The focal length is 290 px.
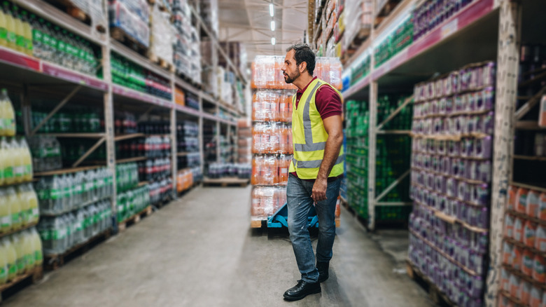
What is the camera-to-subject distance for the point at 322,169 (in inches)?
24.4

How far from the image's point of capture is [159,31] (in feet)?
22.1

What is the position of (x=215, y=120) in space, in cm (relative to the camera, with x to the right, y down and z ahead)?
(-261, -149, 1320)

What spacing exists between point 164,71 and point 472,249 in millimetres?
7303

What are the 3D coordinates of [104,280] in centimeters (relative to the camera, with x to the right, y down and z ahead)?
(-213, 160, 366)

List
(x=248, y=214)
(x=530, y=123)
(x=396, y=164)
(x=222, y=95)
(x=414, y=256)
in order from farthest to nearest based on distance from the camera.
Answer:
(x=222, y=95) → (x=248, y=214) → (x=396, y=164) → (x=414, y=256) → (x=530, y=123)

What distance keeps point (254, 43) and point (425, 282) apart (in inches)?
155

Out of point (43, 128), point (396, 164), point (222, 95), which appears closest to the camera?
point (43, 128)

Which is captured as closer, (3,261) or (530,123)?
(530,123)

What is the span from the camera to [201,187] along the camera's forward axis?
10.5 meters

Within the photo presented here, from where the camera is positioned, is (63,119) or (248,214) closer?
(63,119)

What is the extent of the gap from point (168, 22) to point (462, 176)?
7022mm

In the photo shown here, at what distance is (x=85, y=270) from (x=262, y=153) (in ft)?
14.4

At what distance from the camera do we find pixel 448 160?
126 inches

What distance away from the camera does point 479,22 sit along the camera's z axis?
2734 millimetres

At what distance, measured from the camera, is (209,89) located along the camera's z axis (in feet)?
37.6

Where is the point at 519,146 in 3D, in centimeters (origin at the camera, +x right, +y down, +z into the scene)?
(240, -6, 281)

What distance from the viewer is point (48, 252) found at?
3850 mm

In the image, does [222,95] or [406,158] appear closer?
[406,158]

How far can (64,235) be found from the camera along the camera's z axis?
3963 mm

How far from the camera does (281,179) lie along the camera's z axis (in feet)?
2.17

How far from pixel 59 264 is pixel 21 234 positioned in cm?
81

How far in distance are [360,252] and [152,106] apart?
633 cm
